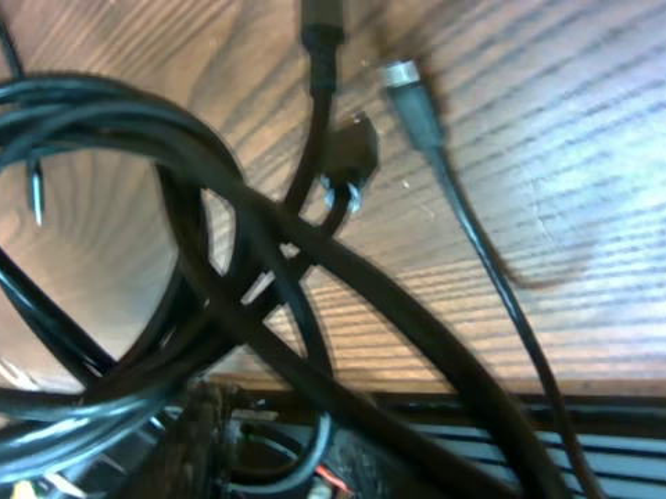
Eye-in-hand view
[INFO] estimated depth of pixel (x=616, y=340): 178 mm
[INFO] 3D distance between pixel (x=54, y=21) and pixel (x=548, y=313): 231 mm
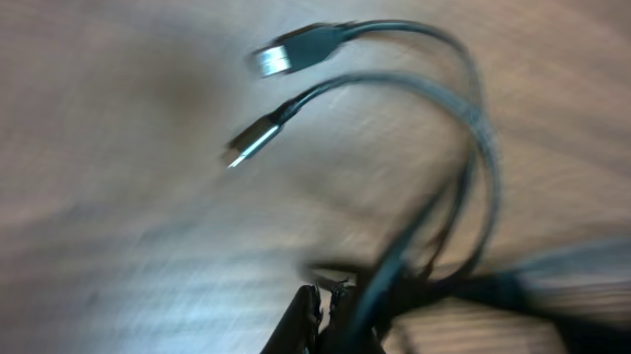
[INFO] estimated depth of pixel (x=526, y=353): 253 mm
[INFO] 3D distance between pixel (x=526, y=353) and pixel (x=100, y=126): 308 mm
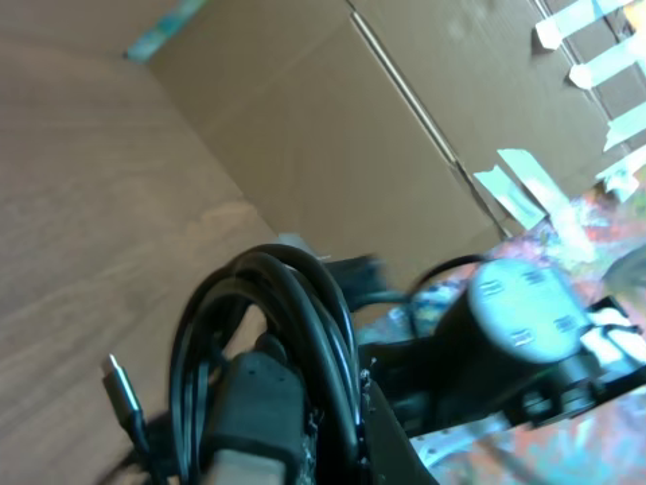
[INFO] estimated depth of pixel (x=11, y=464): 355 mm
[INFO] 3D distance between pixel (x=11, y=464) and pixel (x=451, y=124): 896 mm
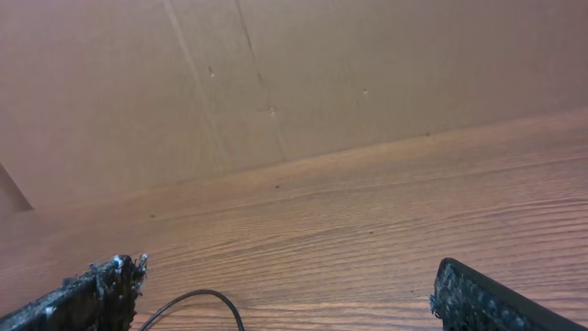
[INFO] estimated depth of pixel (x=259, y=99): 618 mm
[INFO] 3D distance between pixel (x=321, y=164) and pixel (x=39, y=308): 554 mm
